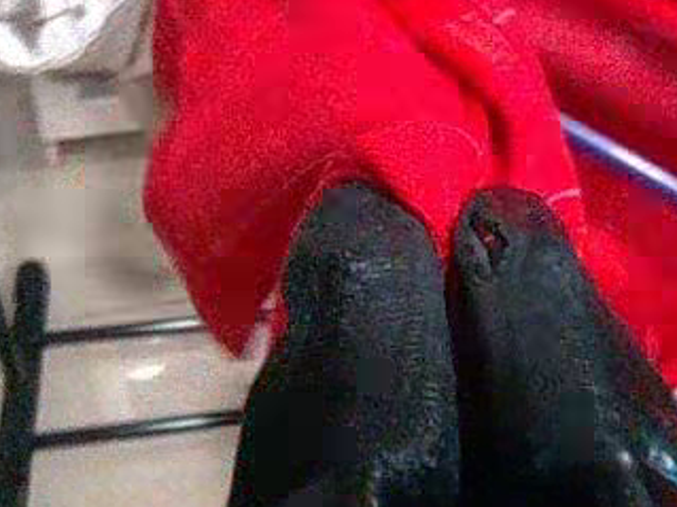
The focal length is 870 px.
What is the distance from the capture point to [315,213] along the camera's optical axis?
0.254 feet

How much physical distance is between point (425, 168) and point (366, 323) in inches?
0.96

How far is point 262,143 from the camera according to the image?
111 mm

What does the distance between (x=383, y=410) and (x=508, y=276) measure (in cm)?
1.8

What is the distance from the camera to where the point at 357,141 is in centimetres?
8.9

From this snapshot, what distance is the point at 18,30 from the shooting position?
0.567 meters

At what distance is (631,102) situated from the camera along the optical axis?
16.0cm

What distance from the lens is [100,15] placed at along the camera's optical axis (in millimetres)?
534

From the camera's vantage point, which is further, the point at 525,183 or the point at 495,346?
the point at 525,183

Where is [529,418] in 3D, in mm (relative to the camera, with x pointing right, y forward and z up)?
(14, 63, -12)

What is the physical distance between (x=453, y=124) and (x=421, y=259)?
2.7cm

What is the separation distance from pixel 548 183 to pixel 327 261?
41 mm

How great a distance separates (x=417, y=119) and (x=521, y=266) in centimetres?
2.7

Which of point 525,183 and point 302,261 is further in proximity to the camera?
point 525,183

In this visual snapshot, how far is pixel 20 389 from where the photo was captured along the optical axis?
2.974 ft

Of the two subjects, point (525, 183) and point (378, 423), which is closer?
point (378, 423)

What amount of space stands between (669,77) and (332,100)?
0.084 meters

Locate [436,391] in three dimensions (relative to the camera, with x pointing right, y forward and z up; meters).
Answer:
(0.007, 0.062, -0.010)

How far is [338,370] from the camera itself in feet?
0.206

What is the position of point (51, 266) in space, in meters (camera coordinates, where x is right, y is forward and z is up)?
(-0.352, 1.068, -0.014)

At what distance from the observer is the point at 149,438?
908mm
